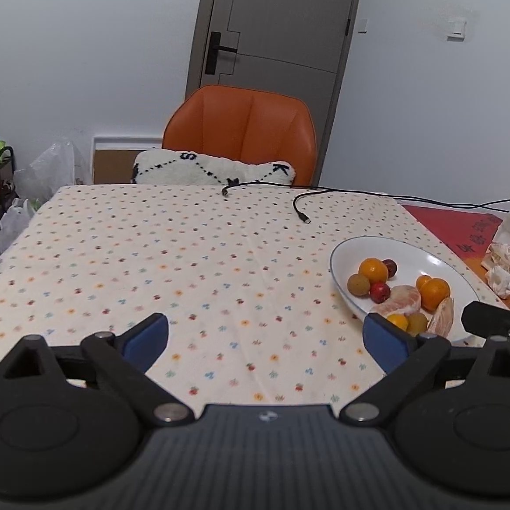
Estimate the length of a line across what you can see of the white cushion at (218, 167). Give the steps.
Physical span ≈ 48.6 cm
Endpoints: (132, 166), (295, 169)
Span in pixels = √((295 − 132)² + (169 − 166)²) = 163 px
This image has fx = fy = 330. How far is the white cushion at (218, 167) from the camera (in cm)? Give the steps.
Distance = focal length × physical span ÷ span in pixels = 330 × 48.6 ÷ 163 = 98.4 cm
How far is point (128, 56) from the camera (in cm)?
138.5
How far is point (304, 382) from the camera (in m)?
0.27
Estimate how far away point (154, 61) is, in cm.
144.5
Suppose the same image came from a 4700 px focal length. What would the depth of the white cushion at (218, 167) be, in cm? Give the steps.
Distance = focal length × physical span ÷ span in pixels = 4700 × 48.6 ÷ 163 = 1401.3 cm
